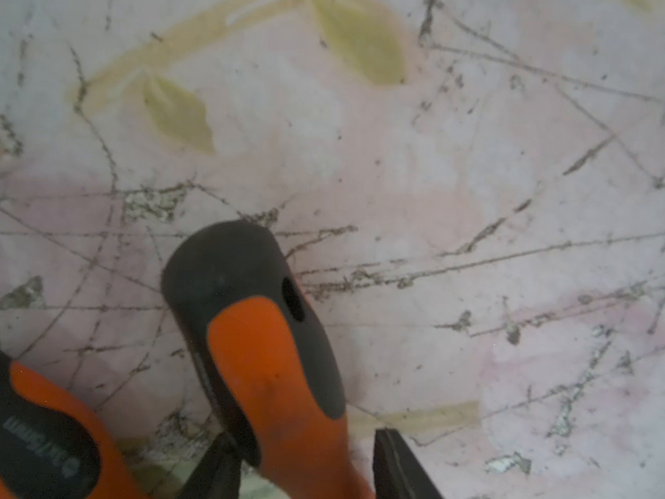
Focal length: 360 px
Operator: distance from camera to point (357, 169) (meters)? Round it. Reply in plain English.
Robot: Point (357, 169) lies at roughly 0.10 m from the camera.
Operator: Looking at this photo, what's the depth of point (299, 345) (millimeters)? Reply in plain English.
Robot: In camera coordinates, point (299, 345) has a depth of 73 mm.
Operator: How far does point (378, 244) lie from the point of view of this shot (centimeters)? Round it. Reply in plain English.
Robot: In this image, the depth of point (378, 244) is roughly 10 cm.
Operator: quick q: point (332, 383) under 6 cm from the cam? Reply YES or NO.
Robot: NO
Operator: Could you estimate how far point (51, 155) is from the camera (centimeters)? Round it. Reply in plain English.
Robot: The distance from the camera to point (51, 155) is 8 cm.
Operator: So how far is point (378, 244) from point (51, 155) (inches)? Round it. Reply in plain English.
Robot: The distance of point (378, 244) from point (51, 155) is about 3 in.
